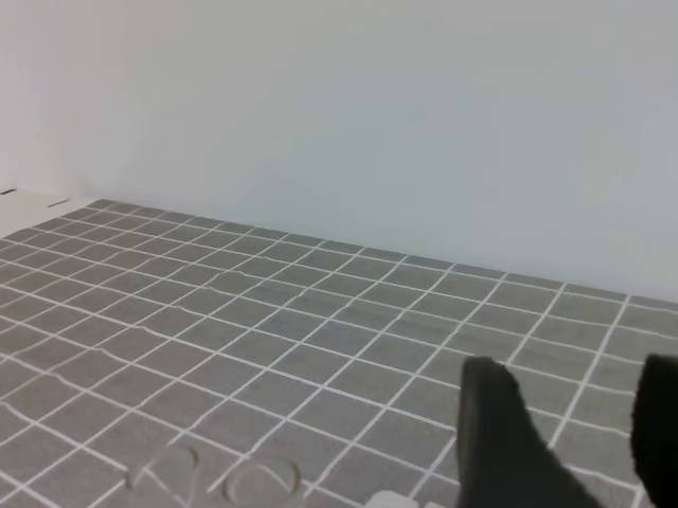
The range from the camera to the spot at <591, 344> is 17.5 inches.
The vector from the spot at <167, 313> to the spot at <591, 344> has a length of 12.7 inches.
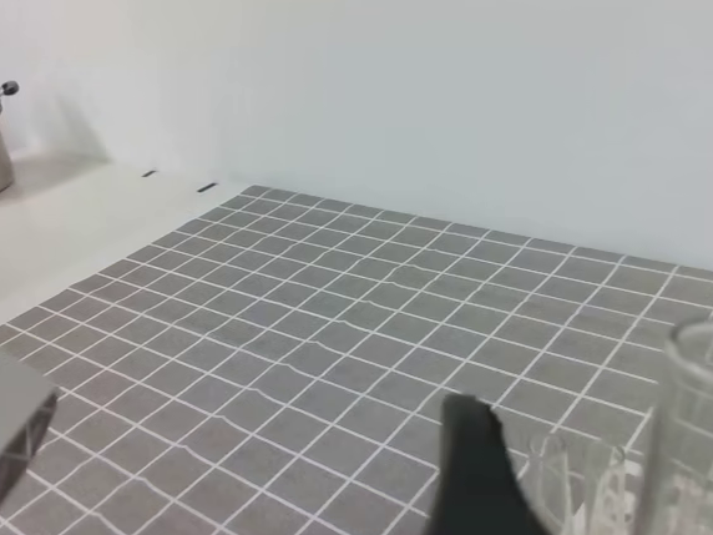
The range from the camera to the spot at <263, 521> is 18.9 inches.
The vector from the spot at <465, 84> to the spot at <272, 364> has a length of 13.2 inches.
